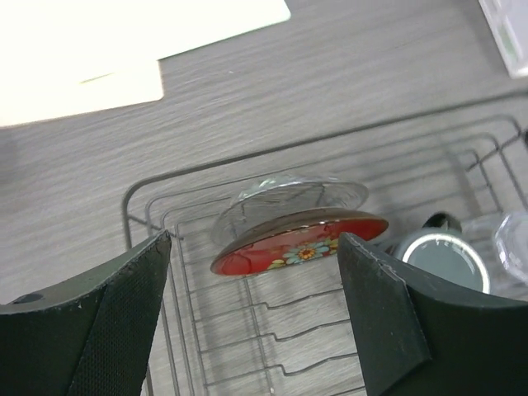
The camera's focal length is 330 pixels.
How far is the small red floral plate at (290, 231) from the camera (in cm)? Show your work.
True size ~ 12.8 cm
Opposite edges: (215, 258), (380, 217)
Apparent size = sqrt((380 - 215)**2 + (258 - 217)**2) = 170 px
Depth = focal length * true size / apparent size = 330 * 12.8 / 170 = 24.8 cm
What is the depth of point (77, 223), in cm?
37.1
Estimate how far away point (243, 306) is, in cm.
35.1
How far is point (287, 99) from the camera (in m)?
0.420
